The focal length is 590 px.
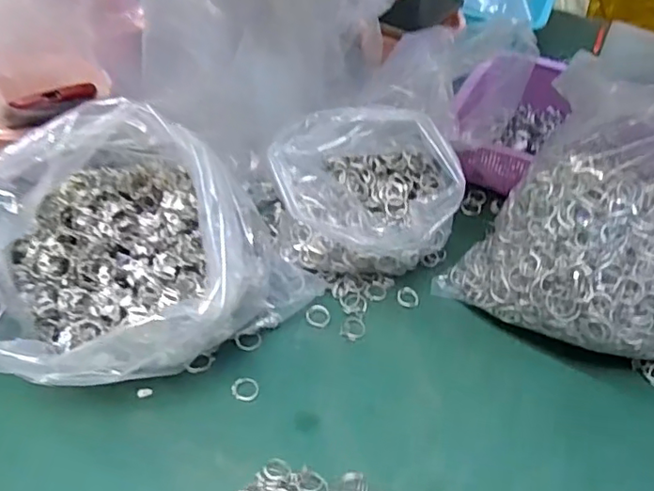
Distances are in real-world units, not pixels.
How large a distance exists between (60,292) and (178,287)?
3.39 inches

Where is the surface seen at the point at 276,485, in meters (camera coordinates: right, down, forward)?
(-0.035, 0.171, 0.419)

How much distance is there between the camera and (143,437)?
0.45 m

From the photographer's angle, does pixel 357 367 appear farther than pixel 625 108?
Yes

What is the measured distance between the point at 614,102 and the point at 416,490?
316mm

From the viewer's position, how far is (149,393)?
477 millimetres

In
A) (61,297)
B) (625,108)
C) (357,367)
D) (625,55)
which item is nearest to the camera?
(625,108)

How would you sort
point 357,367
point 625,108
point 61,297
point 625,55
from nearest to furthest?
point 625,108 → point 61,297 → point 357,367 → point 625,55

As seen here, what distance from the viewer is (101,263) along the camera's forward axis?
0.47 metres

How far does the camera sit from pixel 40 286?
0.46 m

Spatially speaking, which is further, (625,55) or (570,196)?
(625,55)

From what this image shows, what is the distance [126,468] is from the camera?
0.43 meters

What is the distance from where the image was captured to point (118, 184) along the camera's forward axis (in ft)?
1.61

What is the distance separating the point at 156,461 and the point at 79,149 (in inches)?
9.15

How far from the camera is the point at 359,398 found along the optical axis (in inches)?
19.04

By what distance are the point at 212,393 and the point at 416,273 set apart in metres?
0.23

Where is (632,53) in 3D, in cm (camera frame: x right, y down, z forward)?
(48.9, -30.7, 91.0)

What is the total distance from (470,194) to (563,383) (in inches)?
9.70

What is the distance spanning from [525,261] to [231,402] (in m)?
0.26

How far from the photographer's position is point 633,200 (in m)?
0.43

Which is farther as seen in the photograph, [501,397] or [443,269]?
[443,269]

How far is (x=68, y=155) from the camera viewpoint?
1.369 ft

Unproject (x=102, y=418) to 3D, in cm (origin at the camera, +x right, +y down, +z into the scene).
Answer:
(-17.2, 13.2, 46.0)
